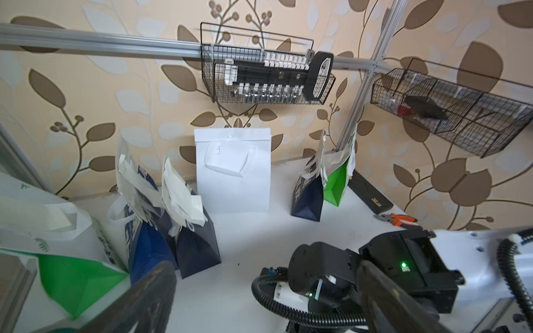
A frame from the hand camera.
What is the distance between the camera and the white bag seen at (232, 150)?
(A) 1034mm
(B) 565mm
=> B
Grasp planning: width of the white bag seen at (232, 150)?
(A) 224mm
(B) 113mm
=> A
